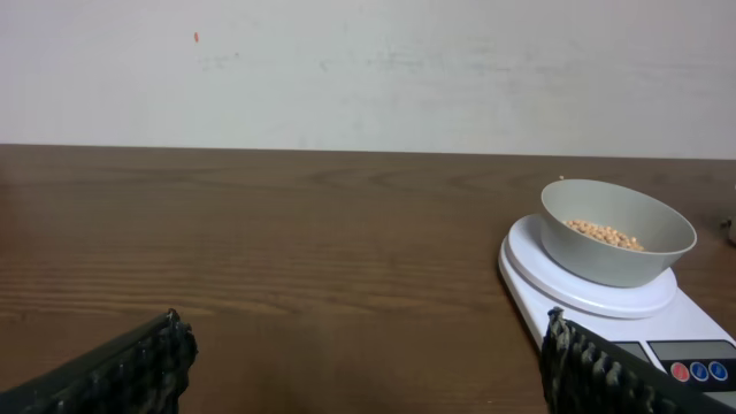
Query: What's the depth to the spot at (x=135, y=17), in millimetres? Number only.
Result: 501
Query: Please report the distance between the lens and the spot at (x=598, y=299). Use millimetres. Number only.
Result: 294
Query: What's the distance from my viewpoint to the spot at (x=668, y=58), in millimetres? Number only.
Result: 570
Query: If I'm looking through this camera, how far away is the spot at (x=308, y=150), in millimetres? Number only.
Result: 610
Query: distance between the spot at (x=634, y=96) and the spot at (x=401, y=24), in millimetres? Number only.
Result: 396
Query: What's the camera depth reading for the spot at (x=401, y=24), in millimetres? Number only.
Result: 525
Query: Tell me the distance from the camera to the spot at (x=634, y=96). Use millimetres. Number only.
Result: 598
Query: distance from the spot at (x=668, y=58) to the spot at (x=308, y=150), in millimetres? Number only.
Result: 579
